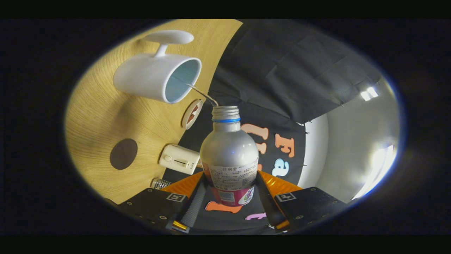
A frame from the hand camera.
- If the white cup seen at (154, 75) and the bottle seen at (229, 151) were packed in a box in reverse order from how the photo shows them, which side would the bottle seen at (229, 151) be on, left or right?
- left
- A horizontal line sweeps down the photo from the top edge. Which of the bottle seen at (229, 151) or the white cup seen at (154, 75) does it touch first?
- the white cup
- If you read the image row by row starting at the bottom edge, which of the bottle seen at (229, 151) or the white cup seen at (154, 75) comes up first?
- the bottle
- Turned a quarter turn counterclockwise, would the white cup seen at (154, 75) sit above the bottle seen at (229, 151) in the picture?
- no
